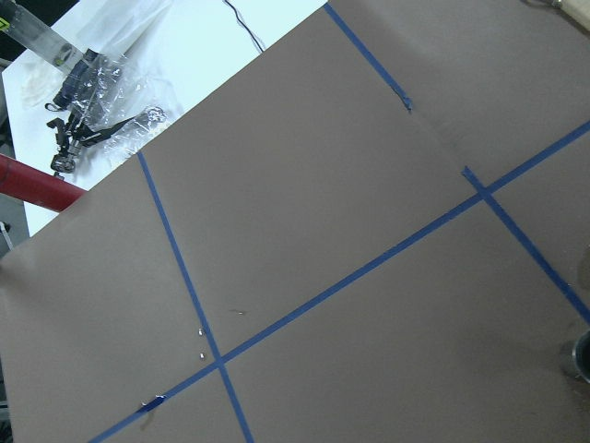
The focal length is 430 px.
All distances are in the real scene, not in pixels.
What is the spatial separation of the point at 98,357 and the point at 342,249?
421mm

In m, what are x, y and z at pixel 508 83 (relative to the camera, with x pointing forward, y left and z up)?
(0.527, -0.262, 0.173)

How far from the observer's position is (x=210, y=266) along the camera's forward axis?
627 mm

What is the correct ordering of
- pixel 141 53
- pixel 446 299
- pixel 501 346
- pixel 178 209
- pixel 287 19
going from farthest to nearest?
pixel 141 53 → pixel 287 19 → pixel 178 209 → pixel 446 299 → pixel 501 346

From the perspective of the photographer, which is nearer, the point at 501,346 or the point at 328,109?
the point at 501,346

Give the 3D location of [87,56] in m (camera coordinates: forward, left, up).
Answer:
(0.962, 0.468, 0.376)

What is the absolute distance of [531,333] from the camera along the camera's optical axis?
444mm

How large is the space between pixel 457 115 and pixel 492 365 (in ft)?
0.98

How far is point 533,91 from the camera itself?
0.51 meters

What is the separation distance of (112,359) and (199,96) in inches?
20.57

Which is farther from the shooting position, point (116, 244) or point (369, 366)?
point (116, 244)

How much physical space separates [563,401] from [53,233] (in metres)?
0.81

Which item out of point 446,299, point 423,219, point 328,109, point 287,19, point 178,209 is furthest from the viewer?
point 287,19

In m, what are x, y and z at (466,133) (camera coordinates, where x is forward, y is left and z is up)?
(0.530, -0.211, 0.112)

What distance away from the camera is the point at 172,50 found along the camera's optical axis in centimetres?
94.9

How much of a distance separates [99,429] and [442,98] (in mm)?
672

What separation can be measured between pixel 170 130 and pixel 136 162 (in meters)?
0.08

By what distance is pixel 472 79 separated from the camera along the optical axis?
54.6cm

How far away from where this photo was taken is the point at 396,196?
1.784 feet

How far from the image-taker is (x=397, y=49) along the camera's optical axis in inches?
23.72

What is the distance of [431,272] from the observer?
0.50m

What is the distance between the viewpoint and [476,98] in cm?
53.7

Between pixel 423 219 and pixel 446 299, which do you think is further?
pixel 423 219
